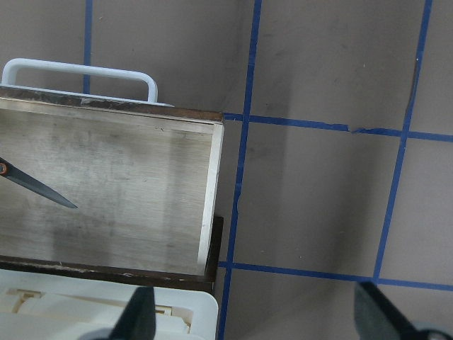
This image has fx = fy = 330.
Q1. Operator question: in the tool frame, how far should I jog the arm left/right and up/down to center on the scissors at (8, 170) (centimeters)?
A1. Left: 21.4 cm, up: 4.5 cm.

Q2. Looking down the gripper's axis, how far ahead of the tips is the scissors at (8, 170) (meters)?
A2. 0.145 m.

